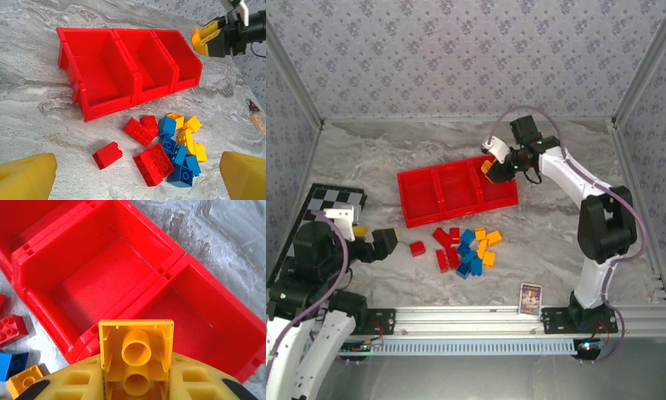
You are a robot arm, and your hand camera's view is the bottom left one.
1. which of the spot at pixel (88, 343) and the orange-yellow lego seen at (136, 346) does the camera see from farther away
the spot at pixel (88, 343)
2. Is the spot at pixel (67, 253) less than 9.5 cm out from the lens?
no
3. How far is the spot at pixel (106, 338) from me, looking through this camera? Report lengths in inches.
2.9 in
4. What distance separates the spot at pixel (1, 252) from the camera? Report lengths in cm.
21.9 cm
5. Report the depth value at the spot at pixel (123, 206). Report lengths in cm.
18.7 cm
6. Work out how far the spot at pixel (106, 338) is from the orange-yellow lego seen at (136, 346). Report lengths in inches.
0.7 in
